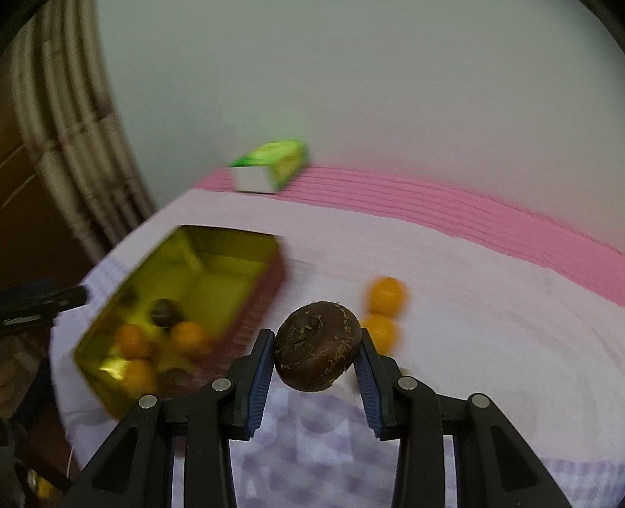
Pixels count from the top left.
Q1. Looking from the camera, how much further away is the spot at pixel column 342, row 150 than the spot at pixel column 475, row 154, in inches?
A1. Around 5.2 inches.

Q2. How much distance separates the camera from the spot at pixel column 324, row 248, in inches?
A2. Around 12.4 inches.

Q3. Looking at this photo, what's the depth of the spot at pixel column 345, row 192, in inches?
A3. Around 16.7 inches.

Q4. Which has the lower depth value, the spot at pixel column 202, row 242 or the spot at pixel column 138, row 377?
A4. The spot at pixel column 138, row 377.

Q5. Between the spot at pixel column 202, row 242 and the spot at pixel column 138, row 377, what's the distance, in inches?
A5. Around 7.9 inches.

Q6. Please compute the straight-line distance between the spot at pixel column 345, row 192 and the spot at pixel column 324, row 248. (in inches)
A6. Around 6.0 inches.

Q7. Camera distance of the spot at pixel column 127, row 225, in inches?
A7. Around 37.9 inches.

